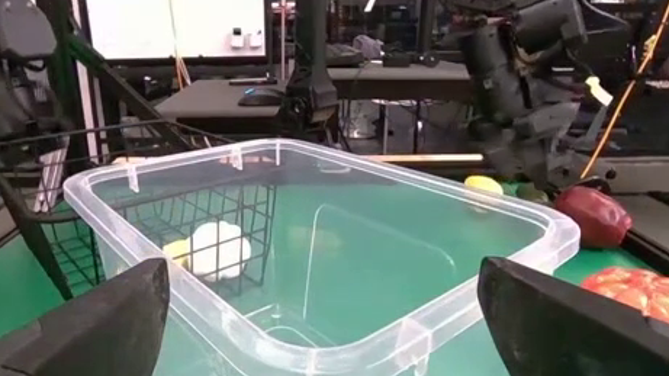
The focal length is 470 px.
I need the approach-axis distance from the fingertips to the ribbed red tomato. Measure in mm. Format: JSON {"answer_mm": 192}
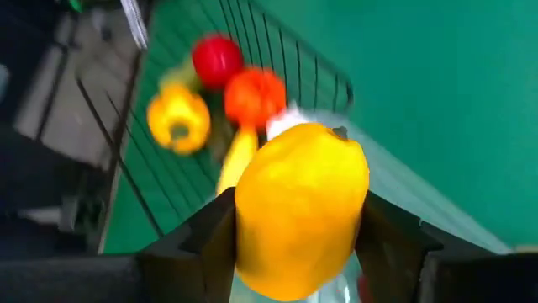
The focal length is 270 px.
I need the approach-axis distance from the fingertips to the orange-red tomato located at x=255, y=93. Measure in mm. Format: JSON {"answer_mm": 253}
